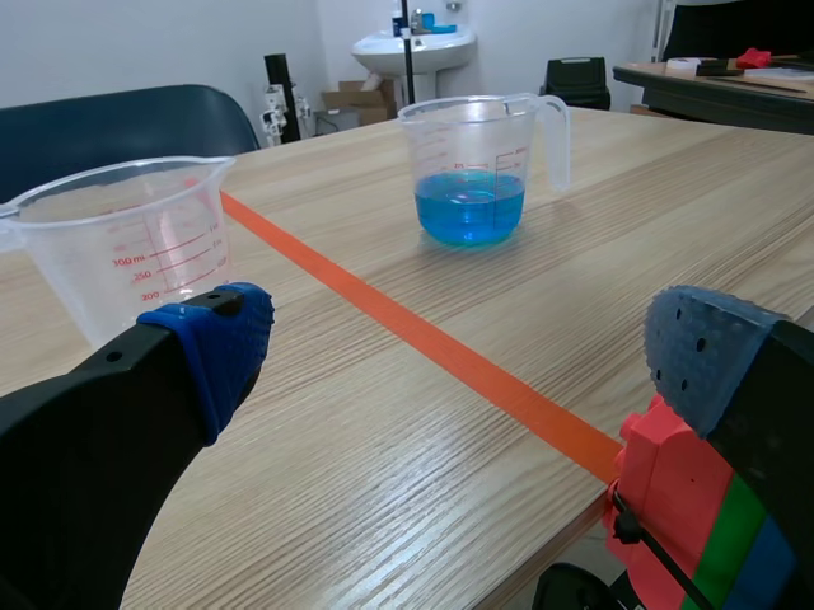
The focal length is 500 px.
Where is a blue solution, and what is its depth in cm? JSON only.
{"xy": [467, 206], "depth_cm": 33.0}
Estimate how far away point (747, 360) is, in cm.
8.2
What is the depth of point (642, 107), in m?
1.01
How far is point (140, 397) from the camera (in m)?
0.08
